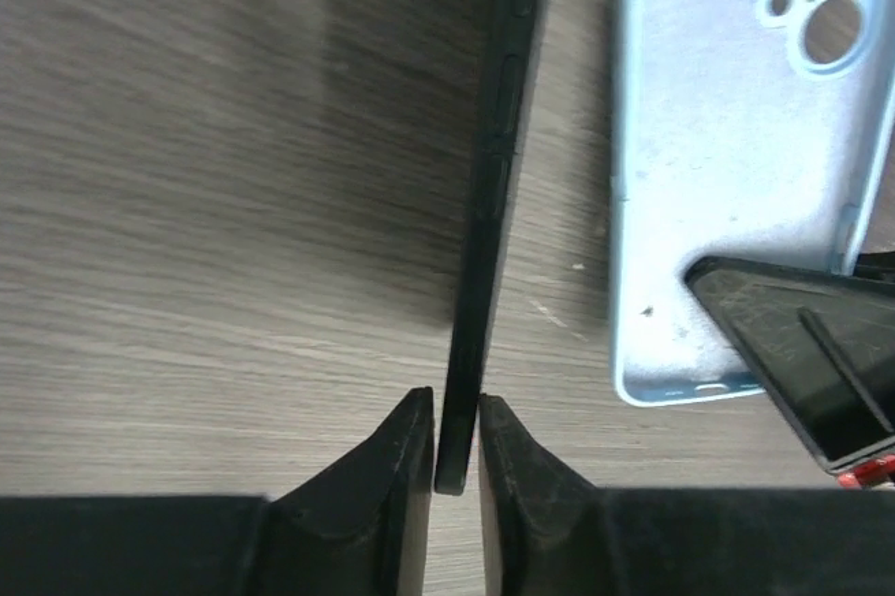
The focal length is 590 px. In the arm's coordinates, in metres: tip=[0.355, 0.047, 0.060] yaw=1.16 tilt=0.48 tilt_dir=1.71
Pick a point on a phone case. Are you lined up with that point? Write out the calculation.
Phone case: pixel (750, 140)
Going straight down, the gripper lands at: (392, 309)
Offset right in the image: about 0.105 m
Offset up in the image: about 0.048 m
Image right, in the arm's axes = (cos(yaw), sin(yaw)) = (cos(1.16), sin(1.16)) = (0.399, 0.917)
Image up, in the arm's axes = (-sin(yaw), cos(yaw)) = (-0.917, 0.399)
Move = offset right * image right + offset up * image up = 0.105 * (0.399, 0.917) + 0.048 * (-0.917, 0.399) = (-0.002, 0.115) m
New position = tip + move = (0.355, 0.047) + (-0.002, 0.115) = (0.353, 0.162) m
Length of the move = sqrt((-0.002)^2 + 0.115^2) = 0.115 m
Lined up (within 0.02 m)? 0.115 >= 0.02, so no
